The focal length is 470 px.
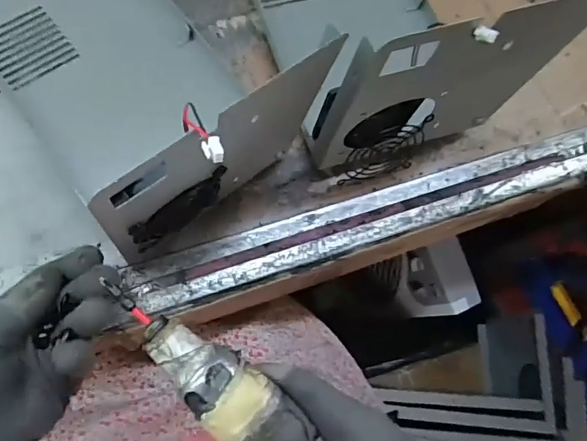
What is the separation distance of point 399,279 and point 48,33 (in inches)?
22.32

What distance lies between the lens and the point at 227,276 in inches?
14.11

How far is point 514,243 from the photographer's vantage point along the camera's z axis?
707 millimetres

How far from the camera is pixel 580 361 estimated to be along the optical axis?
68.9 cm

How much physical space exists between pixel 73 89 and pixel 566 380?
707 millimetres

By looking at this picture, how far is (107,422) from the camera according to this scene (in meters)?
0.387

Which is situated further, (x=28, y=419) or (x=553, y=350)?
(x=553, y=350)

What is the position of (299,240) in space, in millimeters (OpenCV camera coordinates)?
(4, 16, 373)

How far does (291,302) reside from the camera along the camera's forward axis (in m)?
0.497

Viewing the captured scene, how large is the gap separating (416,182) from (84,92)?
0.284 metres

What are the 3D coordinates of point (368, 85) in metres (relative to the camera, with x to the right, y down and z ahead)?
(0.042, -0.077, 0.269)

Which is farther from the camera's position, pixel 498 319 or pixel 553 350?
pixel 498 319

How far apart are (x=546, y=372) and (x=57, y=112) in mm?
684

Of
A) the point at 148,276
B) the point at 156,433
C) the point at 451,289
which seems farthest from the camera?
the point at 451,289

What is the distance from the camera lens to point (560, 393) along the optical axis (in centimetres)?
67.7

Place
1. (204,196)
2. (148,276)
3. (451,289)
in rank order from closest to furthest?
(204,196)
(148,276)
(451,289)

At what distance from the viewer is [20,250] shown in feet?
1.134

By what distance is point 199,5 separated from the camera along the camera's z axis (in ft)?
1.404

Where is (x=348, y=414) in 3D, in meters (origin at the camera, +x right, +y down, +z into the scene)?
(0.029, 0.103, 0.261)

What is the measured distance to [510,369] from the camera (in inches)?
31.79

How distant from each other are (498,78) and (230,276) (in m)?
0.233

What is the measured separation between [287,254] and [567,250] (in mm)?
448

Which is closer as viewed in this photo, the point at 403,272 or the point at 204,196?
the point at 204,196
